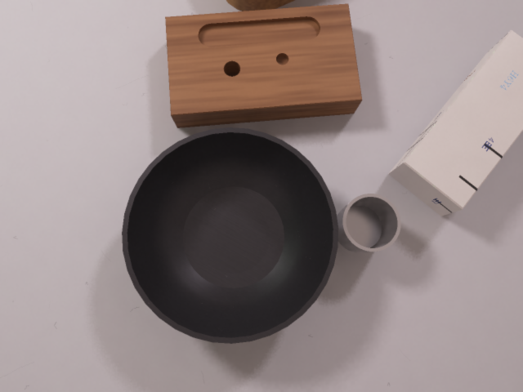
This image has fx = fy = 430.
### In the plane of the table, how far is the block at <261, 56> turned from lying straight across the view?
5 degrees

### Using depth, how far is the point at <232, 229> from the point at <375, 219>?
9.5 centimeters

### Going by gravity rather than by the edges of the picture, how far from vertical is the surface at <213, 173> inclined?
47 degrees

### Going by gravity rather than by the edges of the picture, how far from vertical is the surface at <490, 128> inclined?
90 degrees

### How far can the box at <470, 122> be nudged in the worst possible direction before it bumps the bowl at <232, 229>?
5.3 centimeters

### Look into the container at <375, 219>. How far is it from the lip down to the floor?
2.9 centimeters

